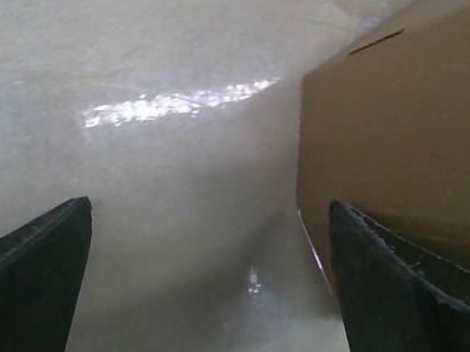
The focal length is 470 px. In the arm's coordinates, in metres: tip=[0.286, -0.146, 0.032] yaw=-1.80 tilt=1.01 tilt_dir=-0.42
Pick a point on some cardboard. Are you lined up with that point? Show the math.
Cardboard: at (459, 123)
Spot straight below the gripper: (192, 209)
Gap right in the picture ~ 0.046 m
Gap up in the picture ~ 0.022 m
Picture right, in the arm's axes = (cos(yaw), sin(yaw)) = (cos(-1.80), sin(-1.80)) = (-0.227, -0.974)
Picture up, in the arm's axes = (-sin(yaw), cos(yaw)) = (0.974, -0.227)
Move = gap right * picture right + gap up * picture up = 0.046 * (-0.227, -0.974) + 0.022 * (0.974, -0.227) = (0.011, -0.050) m
New position = tip + move = (0.286, -0.146) + (0.011, -0.050) = (0.297, -0.196) m
Distance to move = sqrt(0.011**2 + (-0.050)**2) = 0.051 m
Lined up (within 0.02 m)? 0.051 >= 0.02, so no
